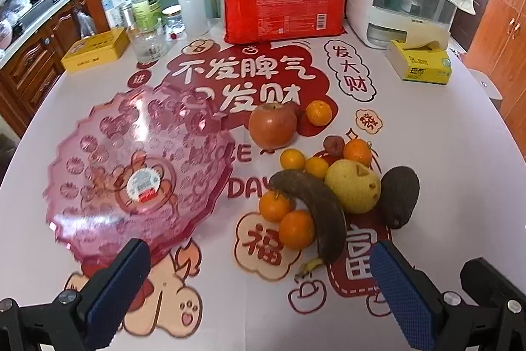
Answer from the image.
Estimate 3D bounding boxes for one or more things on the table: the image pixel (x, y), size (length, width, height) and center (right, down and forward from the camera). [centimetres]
1. orange tangerine: [296, 229]; [4.0, 4.0, 3.7]; [3.7, 6.8, 29.7] cm
2. yellow pear: [357, 187]; [6.7, 5.3, 5.7]; [10.9, 2.1, 31.2] cm
3. dark green avocado: [400, 185]; [7.3, 5.4, 5.0]; [17.2, 3.3, 30.9] cm
4. orange tangerine: [273, 206]; [3.4, 3.4, 3.3]; [1.3, 4.0, 31.6] cm
5. red apple: [271, 126]; [6.3, 5.2, 5.4]; [1.3, -6.5, 36.7] cm
6. orange tangerine: [319, 112]; [3.9, 2.9, 3.4]; [8.8, -9.1, 39.4] cm

